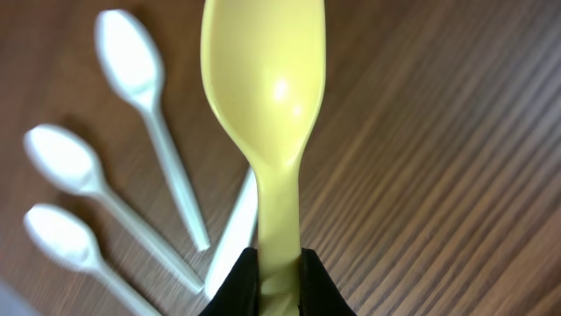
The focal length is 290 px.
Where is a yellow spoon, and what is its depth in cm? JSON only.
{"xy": [256, 118], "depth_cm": 7.4}
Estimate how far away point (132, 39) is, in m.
0.193
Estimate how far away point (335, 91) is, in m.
0.169
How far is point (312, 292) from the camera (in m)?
0.064
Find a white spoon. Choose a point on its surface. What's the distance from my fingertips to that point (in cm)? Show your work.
Where the fingertips would meet: pixel (277, 261), depth: about 9.5 cm
White spoon: pixel (63, 157), depth: about 21.3 cm
Forward = object depth - fingertip depth = 21.3 - 9.5 = 11.8 cm
Right of the fingertips: about -16.2 cm
Down from the fingertips: about -3.4 cm
Distance = sqrt(forward^2 + right^2 + down^2) = sqrt(11.8^2 + (-16.2)^2 + (-3.4)^2) = 20.3 cm
